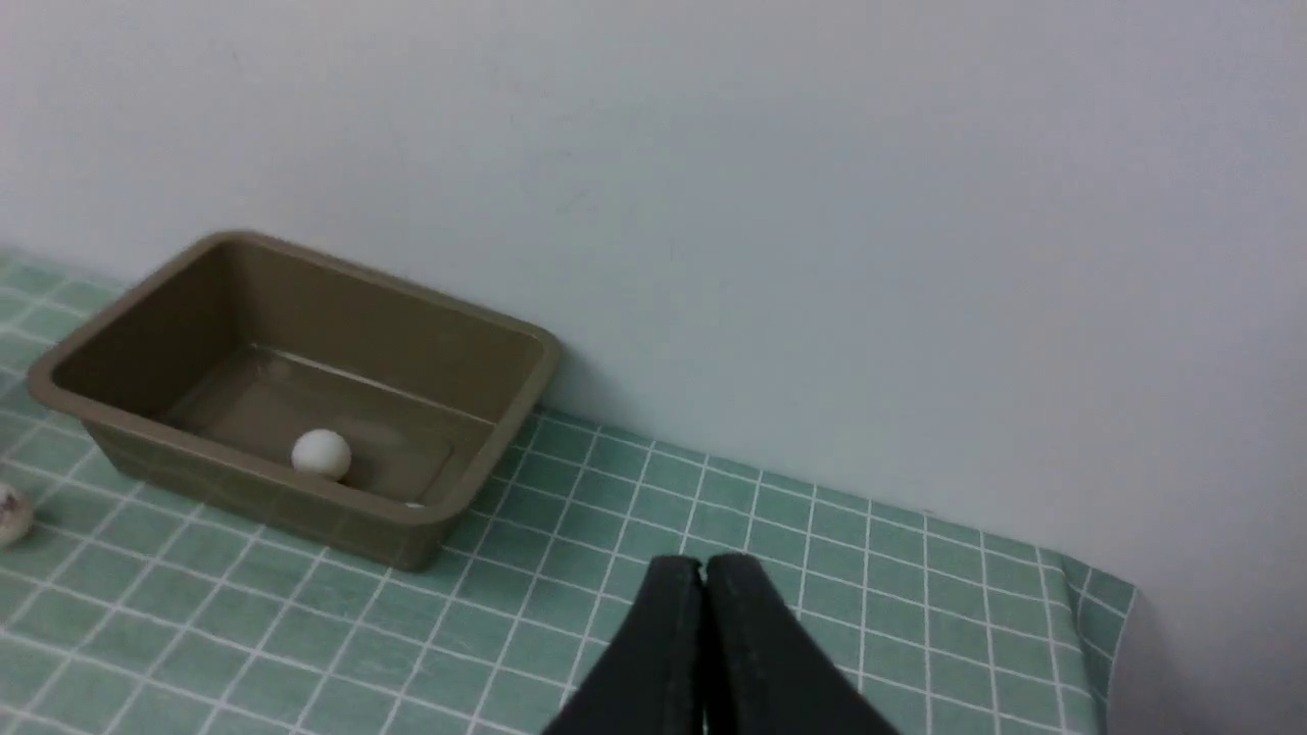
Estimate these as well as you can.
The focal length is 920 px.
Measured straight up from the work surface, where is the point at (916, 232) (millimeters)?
about 250 millimeters
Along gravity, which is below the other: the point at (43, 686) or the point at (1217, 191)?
the point at (43, 686)
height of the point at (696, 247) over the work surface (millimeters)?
about 193 millimeters
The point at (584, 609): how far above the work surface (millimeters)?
about 0 millimeters
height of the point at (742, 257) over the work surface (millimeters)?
about 195 millimeters
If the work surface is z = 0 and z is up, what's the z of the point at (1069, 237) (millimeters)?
about 274 millimeters
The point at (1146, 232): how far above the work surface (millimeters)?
about 291 millimeters
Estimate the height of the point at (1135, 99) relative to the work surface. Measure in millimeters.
about 370 millimeters
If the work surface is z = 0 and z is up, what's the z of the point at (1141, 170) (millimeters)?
about 329 millimeters
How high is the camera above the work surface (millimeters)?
about 540 millimeters
